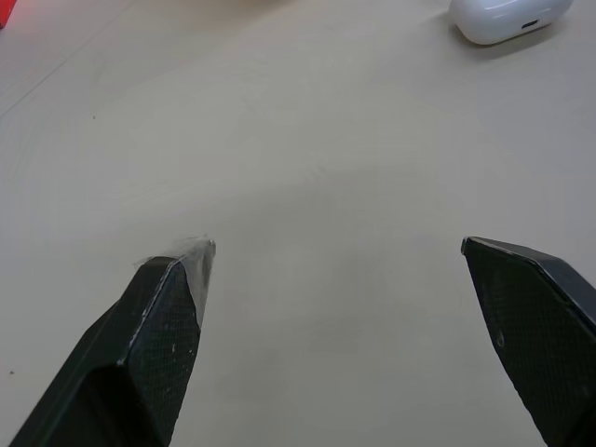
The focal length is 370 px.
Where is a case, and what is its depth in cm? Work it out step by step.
Location: (510, 16)
Opposite edges: (452, 22), (553, 22)
Apparent span = 553 - 452 = 101 px
Physical span: about 4.8 cm
Distance = focal length * physical span / apparent span = 370 * 4.8 / 101 = 17.6 cm
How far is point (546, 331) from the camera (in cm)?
6.7
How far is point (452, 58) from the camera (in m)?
0.195
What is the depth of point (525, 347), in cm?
7.3
